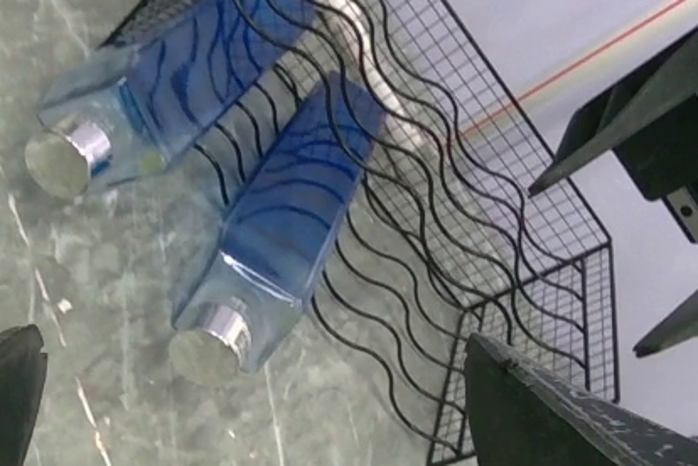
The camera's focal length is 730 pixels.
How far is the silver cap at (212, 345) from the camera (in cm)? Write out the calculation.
True size ≈ 4.1 cm
Opposite edges: (187, 379), (238, 312)
Size in pixels = √((238 − 187)² + (379 − 312)²) = 84 px
Depth = focal length × true size ÷ size in pixels = 730 × 4.1 ÷ 84 = 35.6 cm
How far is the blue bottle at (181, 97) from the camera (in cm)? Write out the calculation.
True size ≈ 5.6 cm
Opposite edges: (150, 40), (201, 134)
Size in pixels = √((201 − 150)² + (134 − 40)²) = 107 px
Depth = focal length × true size ÷ size in pixels = 730 × 5.6 ÷ 107 = 38.2 cm
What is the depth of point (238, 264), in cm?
34.9
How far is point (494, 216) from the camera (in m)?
0.847
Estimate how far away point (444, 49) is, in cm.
90.3
